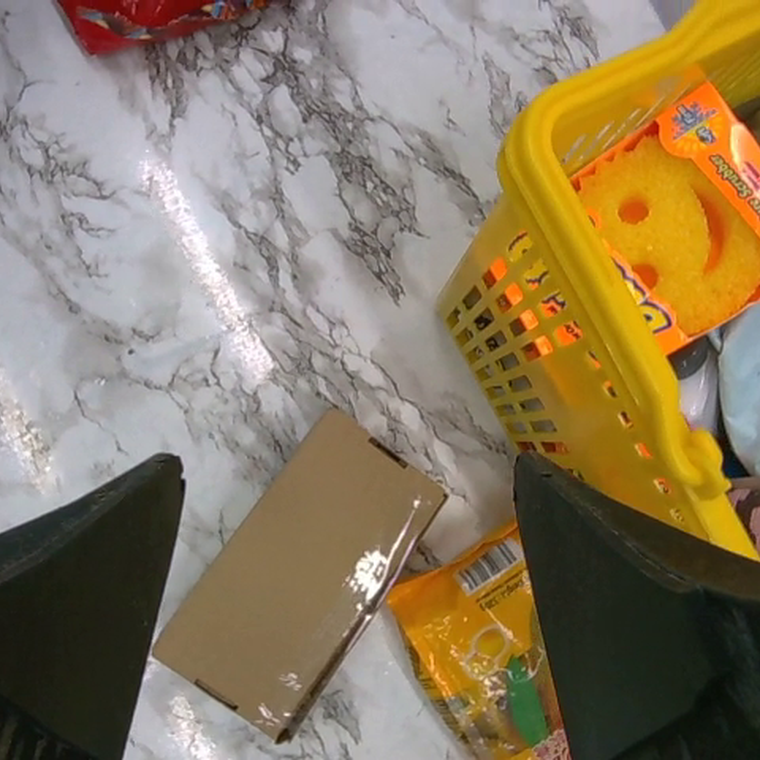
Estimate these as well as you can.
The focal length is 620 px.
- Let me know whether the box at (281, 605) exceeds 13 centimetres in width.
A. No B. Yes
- A
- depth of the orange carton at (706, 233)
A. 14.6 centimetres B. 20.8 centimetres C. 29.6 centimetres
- C
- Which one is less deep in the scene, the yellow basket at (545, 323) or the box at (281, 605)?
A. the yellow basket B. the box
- A
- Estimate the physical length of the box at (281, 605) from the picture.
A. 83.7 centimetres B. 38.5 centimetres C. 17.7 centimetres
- C
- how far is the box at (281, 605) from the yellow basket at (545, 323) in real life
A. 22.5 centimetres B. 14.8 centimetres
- A
